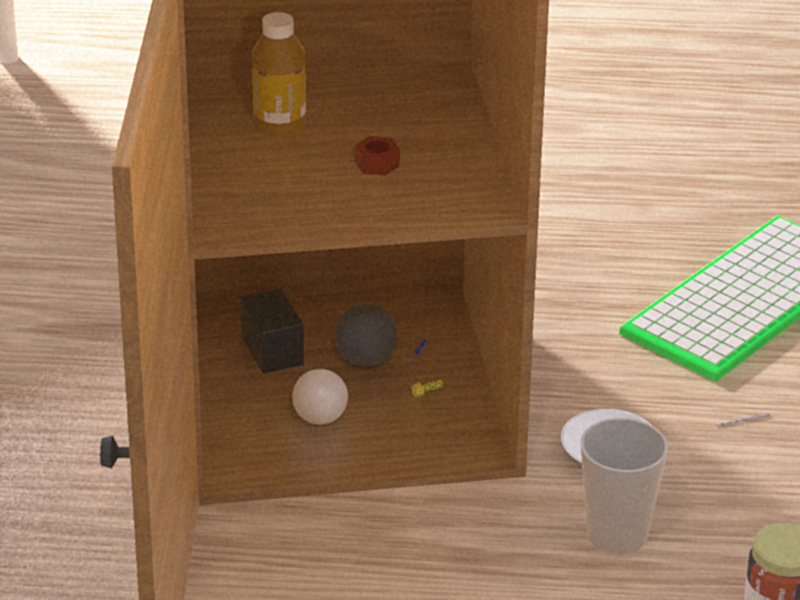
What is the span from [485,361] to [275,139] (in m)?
0.36

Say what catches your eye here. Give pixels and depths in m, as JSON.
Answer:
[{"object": "box", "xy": [272, 331], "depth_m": 2.724}, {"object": "bottle", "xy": [278, 78], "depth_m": 2.544}]

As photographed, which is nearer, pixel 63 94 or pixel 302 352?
pixel 302 352

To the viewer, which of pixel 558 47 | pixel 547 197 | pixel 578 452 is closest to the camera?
pixel 578 452

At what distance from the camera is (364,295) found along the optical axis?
2859mm

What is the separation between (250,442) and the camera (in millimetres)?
2656

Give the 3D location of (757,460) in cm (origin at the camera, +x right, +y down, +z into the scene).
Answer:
(36.6, 16.4, 265.7)

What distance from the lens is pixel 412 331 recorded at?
2.82 meters

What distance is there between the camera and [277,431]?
8.763 feet

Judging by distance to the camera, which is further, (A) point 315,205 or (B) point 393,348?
(B) point 393,348

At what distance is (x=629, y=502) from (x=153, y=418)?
536mm

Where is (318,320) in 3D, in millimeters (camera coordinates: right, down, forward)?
(-89, 22, 2834)

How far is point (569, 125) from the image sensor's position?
3197 mm

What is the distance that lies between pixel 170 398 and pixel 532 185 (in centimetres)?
40.2

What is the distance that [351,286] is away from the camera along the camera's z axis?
2850 mm

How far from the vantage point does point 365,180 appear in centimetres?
251.6

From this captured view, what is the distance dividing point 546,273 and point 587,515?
18.36 inches

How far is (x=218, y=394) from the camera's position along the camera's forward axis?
2.72 m
